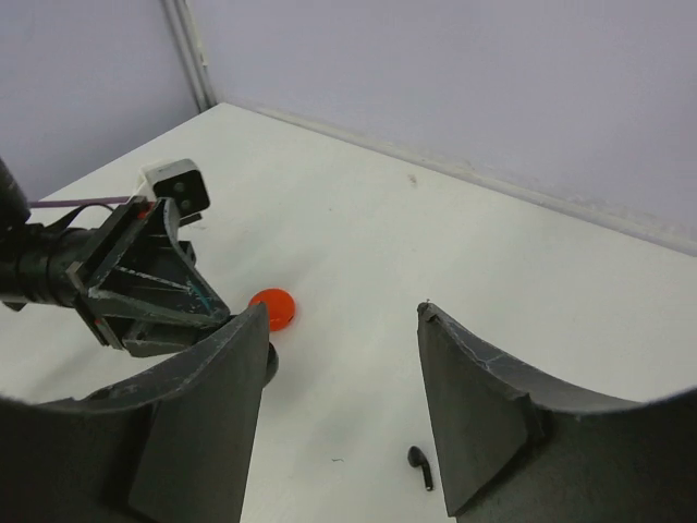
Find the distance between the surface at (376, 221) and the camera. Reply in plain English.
Close to 532 mm.
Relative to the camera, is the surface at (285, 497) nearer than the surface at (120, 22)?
yes
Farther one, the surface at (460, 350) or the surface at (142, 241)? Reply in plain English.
the surface at (142, 241)
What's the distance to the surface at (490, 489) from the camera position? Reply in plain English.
77 mm from the camera.
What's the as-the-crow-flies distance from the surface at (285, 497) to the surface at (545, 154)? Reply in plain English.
Just about 442 mm.
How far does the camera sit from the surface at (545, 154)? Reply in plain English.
488 mm from the camera.
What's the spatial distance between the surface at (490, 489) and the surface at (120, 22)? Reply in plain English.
My estimate is 824 mm.
